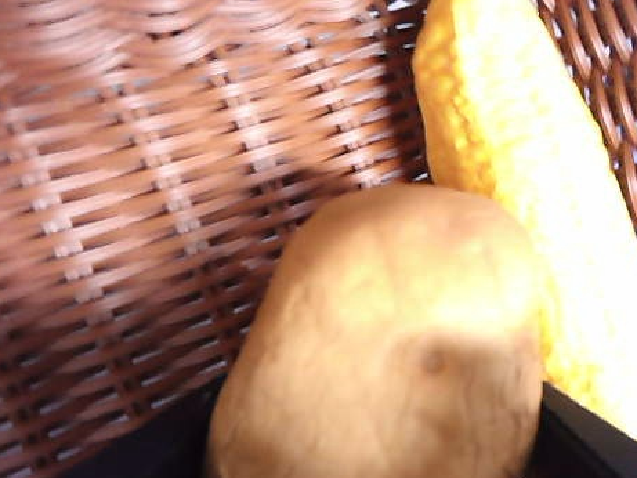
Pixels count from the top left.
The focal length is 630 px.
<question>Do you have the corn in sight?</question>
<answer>Yes</answer>
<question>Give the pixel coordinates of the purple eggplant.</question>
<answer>I can't spot any purple eggplant.</answer>
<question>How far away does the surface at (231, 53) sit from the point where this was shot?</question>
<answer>It's 17.1 centimeters away.</answer>
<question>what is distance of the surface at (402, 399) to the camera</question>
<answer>The camera is 9.5 centimeters from the surface at (402, 399).</answer>
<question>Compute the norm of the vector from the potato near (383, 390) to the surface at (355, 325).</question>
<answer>My estimate is 1.1 centimeters.</answer>
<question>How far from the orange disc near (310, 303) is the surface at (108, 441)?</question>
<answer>I don't see the orange disc anywhere in the frame.</answer>
